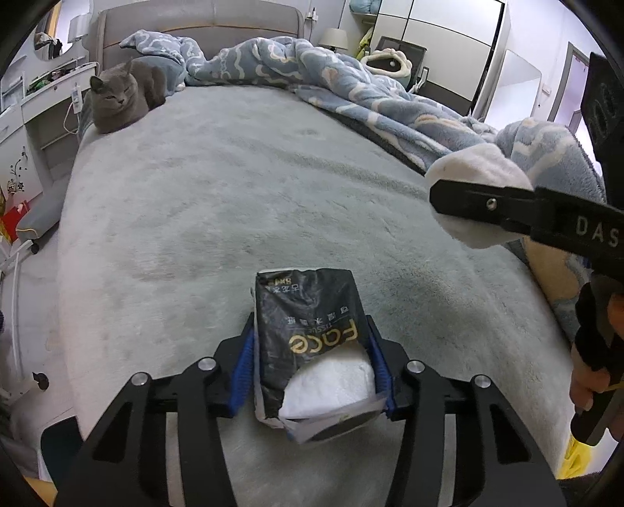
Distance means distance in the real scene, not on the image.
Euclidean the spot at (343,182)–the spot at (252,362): 21 cm.
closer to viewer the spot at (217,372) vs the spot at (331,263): The spot at (217,372).
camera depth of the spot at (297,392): 8 cm.
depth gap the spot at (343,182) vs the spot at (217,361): 18 cm.
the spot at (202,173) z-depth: 22 cm.
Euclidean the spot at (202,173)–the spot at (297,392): 23 cm.
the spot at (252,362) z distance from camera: 9 cm.
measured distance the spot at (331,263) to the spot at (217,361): 11 cm.
